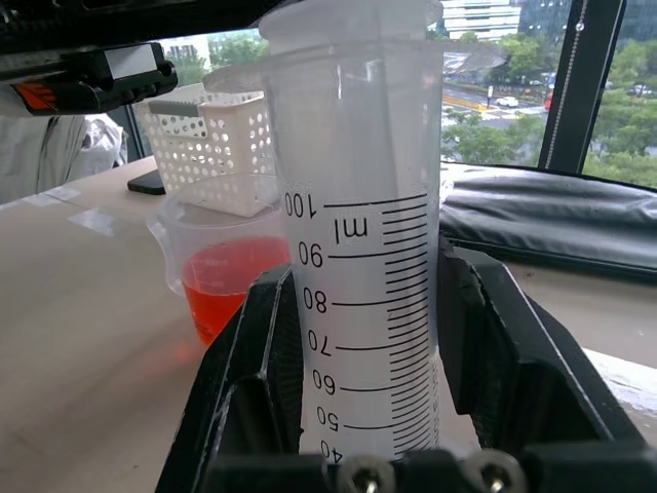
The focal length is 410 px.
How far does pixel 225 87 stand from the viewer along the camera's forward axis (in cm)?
8.7

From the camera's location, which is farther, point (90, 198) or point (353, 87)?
point (90, 198)

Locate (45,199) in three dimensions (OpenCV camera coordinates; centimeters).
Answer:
(-39.2, -6.6, 57.0)

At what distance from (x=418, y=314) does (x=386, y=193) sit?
0.027 metres

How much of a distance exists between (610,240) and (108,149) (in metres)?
0.965

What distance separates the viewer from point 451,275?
80 mm

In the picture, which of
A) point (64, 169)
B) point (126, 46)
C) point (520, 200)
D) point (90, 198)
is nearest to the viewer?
point (126, 46)

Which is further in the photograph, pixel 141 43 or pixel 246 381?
pixel 141 43

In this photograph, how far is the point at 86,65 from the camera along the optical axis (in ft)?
0.348

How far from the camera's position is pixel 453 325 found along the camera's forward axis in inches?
3.05

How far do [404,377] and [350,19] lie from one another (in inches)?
2.83

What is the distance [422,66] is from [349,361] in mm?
60

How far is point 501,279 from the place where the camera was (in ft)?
0.240

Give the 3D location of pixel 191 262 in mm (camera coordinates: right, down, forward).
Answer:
(-84, 10, 260)

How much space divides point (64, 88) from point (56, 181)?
2.961 feet

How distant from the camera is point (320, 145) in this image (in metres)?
0.076

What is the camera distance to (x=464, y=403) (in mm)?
75

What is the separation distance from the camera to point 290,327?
0.266 ft

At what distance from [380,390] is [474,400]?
0.070 ft

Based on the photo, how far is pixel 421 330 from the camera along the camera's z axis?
8.7cm

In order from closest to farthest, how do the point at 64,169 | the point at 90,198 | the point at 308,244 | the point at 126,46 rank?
1. the point at 308,244
2. the point at 126,46
3. the point at 90,198
4. the point at 64,169

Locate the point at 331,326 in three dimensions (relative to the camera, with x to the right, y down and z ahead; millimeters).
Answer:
(2, 17, 85)

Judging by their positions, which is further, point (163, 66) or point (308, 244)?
point (163, 66)
